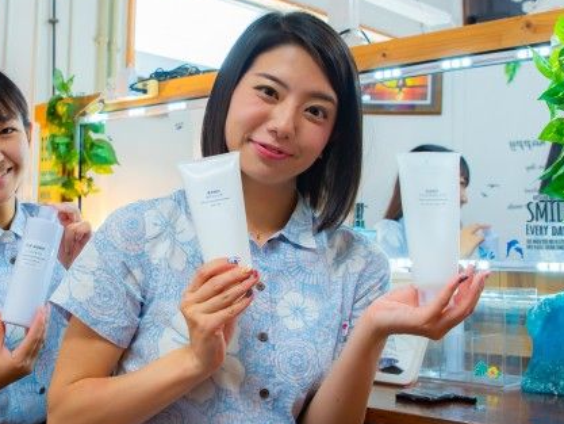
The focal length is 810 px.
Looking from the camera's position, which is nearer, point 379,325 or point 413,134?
point 379,325

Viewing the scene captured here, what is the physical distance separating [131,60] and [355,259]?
2.33m

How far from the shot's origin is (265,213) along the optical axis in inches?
46.9

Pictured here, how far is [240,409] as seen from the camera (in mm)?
1051

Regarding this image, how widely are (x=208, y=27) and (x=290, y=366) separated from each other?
9.42 ft

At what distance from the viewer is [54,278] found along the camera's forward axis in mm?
1446

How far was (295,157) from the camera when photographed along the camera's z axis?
1.12 m

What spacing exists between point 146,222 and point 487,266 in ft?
3.39

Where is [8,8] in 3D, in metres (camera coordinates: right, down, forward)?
(-0.99, -0.74, 2.86)

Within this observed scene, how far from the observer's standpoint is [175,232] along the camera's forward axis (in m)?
1.11

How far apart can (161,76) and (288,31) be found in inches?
58.3

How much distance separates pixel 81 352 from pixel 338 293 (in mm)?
368

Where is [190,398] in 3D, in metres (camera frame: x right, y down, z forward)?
(-0.12, 0.24, 1.04)

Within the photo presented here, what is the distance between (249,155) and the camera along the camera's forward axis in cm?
111

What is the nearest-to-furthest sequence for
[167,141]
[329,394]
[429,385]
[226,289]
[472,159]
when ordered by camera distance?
[226,289]
[329,394]
[429,385]
[472,159]
[167,141]

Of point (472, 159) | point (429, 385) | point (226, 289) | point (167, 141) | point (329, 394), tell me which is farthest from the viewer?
point (167, 141)

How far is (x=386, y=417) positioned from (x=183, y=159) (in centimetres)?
147

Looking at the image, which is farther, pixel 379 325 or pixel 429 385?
pixel 429 385

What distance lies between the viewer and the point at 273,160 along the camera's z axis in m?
1.11

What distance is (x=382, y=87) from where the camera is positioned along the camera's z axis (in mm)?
2082

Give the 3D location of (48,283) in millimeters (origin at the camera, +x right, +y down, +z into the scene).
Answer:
(-356, 110, 1212)

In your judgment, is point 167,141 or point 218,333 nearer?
point 218,333

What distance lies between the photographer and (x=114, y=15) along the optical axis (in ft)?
10.6
